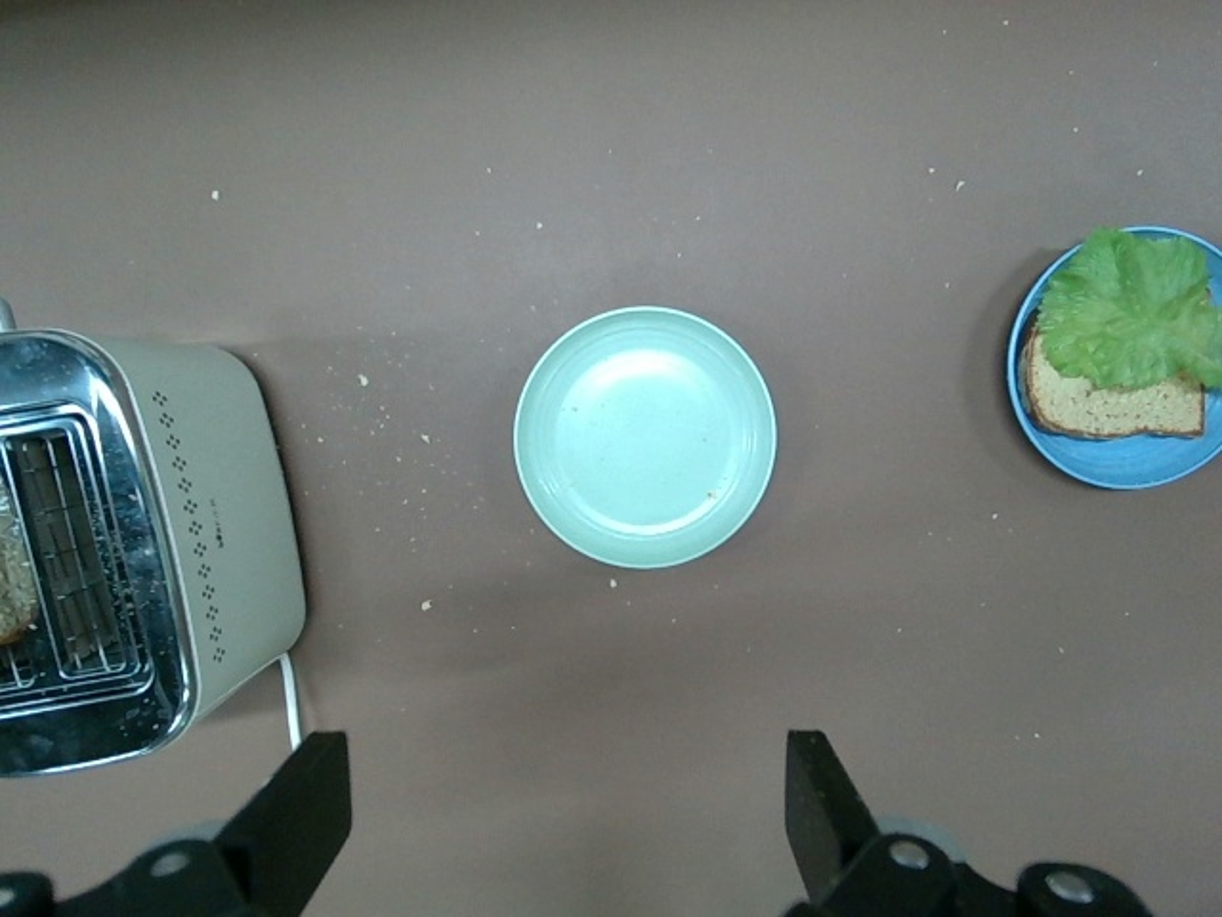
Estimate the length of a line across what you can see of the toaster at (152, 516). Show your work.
True size ≈ 24.2 cm
Edge pixels: (152, 342), (152, 749)
Size in the image = 749 - 342 = 407 px
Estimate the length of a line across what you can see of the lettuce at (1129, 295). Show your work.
True size ≈ 11.2 cm
Edge pixels: (1129, 234), (1129, 386)
Size in the image = 386 - 234 = 152 px
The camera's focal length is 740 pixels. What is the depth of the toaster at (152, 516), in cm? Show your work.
Distance from the camera = focal length * true size / size in the image = 740 * 24.2 / 407 = 44.0 cm
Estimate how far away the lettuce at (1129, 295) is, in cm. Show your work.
Distance from the camera = focal length * true size / size in the image = 740 * 11.2 / 152 = 54.5 cm
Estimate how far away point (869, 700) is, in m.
0.612
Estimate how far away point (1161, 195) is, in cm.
57.2
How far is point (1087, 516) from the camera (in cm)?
59.8
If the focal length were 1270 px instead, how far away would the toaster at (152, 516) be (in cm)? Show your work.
Distance from the camera = focal length * true size / size in the image = 1270 * 24.2 / 407 = 75.5 cm
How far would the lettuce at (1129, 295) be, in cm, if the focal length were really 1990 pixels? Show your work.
Distance from the camera = focal length * true size / size in the image = 1990 * 11.2 / 152 = 146.6 cm
